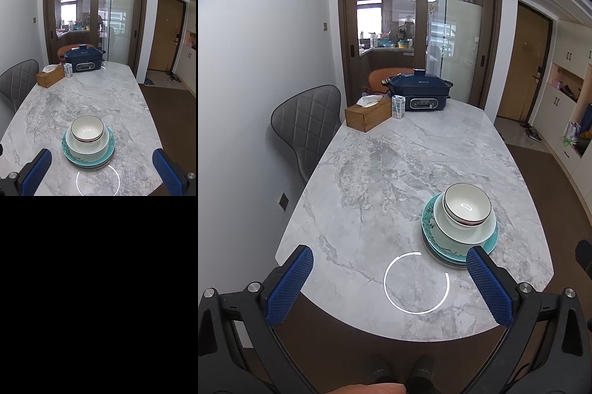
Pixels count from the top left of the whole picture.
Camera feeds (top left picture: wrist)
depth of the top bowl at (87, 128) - 1.4 feet
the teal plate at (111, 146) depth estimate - 1.4 feet
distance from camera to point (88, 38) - 6.2 feet
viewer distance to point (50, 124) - 1.8 feet
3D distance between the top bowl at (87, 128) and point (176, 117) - 5.7 feet
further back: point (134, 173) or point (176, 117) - point (176, 117)
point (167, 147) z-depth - 4.0 feet
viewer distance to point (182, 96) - 6.9 feet
